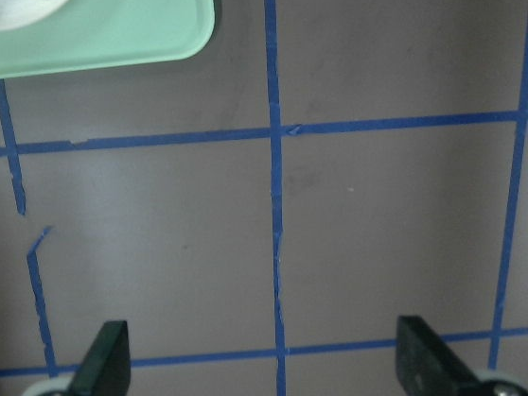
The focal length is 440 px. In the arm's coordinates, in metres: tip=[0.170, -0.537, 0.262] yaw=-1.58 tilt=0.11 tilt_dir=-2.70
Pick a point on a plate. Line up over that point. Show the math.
Plate: at (13, 6)
Where the gripper would land: (228, 177)
Error right in the image ≈ -0.177 m
Error up in the image ≈ 0.155 m
Image right, in the arm's axes = (cos(yaw), sin(yaw)) = (cos(-1.58), sin(-1.58)) = (-0.009, -1.000)
Image up, in the arm's axes = (-sin(yaw), cos(yaw)) = (1.000, -0.009)
Move = error right * image right + error up * image up = -0.177 * (-0.009, -1.000) + 0.155 * (1.000, -0.009) = (0.157, 0.176) m
New position = tip + move = (0.170, -0.537) + (0.157, 0.176) = (0.327, -0.361) m
Length of the move = sqrt(0.157^2 + 0.176^2) = 0.236 m
Already lined up (within 0.02 m)? 0.236 >= 0.02, so no
